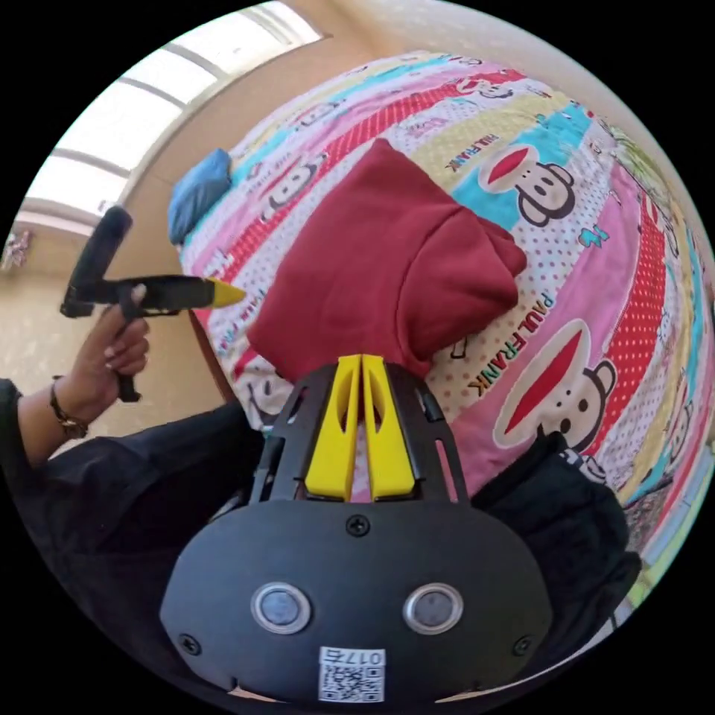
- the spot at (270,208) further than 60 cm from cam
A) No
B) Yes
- A
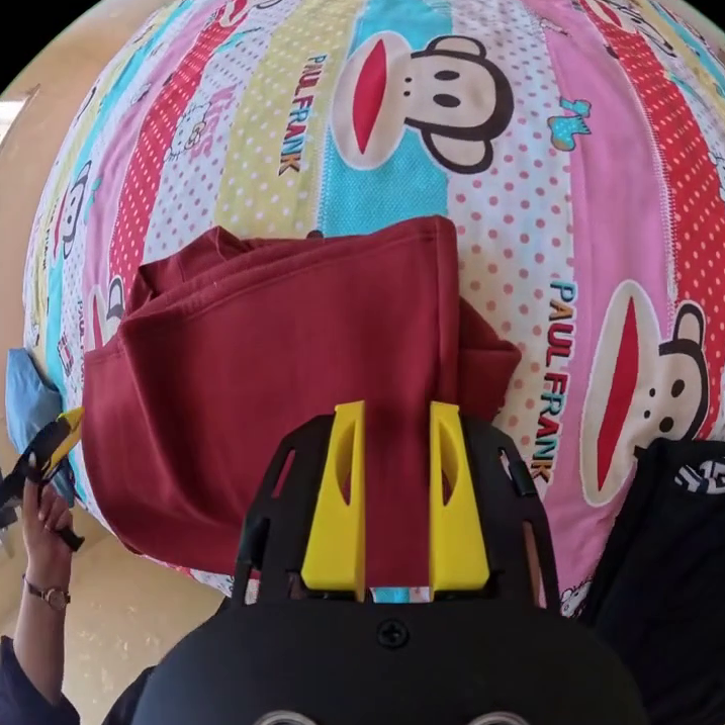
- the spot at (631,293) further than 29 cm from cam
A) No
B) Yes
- A
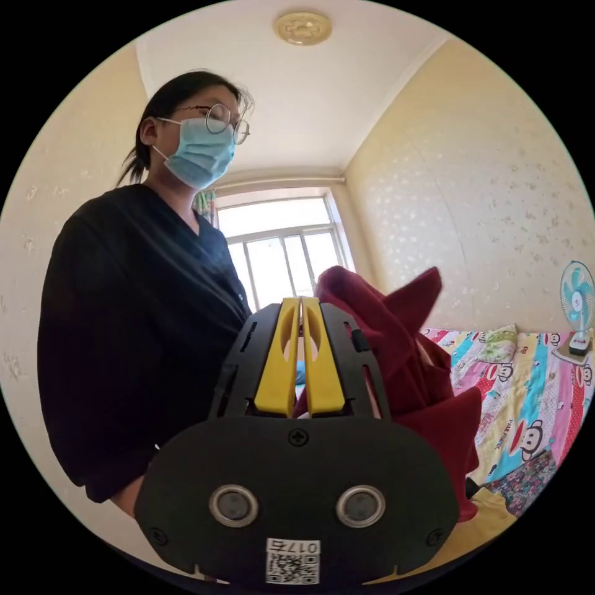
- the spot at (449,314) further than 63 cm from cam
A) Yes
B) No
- A
